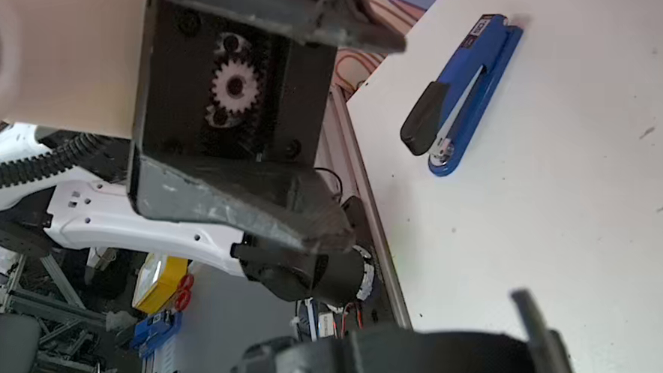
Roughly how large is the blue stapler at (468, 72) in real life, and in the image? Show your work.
Actual span ≈ 14.6 cm
Opposite edges: (425, 153), (499, 15)
Apparent span = √((499 - 425)² + (153 - 15)²) = 157 px
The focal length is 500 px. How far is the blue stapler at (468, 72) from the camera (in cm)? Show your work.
Depth = focal length × actual span / apparent span = 500 × 14.6 / 157 = 46.5 cm
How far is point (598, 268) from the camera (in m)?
0.353
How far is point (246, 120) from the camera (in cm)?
19.0
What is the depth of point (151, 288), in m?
0.906
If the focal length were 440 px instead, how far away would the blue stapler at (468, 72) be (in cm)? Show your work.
Depth = focal length × actual span / apparent span = 440 × 14.6 / 157 = 40.9 cm
